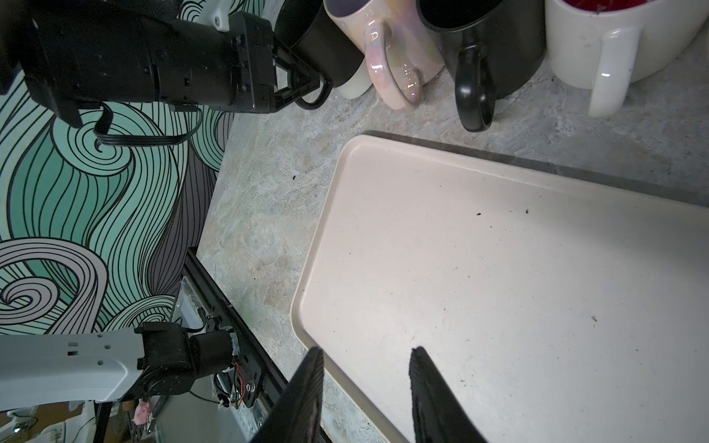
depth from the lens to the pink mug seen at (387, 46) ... 21cm
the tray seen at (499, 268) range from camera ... 21cm
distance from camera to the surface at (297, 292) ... 35cm
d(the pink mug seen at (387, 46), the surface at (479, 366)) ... 27cm
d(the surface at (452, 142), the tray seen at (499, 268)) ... 12cm
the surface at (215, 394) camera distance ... 47cm
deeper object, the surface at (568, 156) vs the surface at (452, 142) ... the surface at (452, 142)
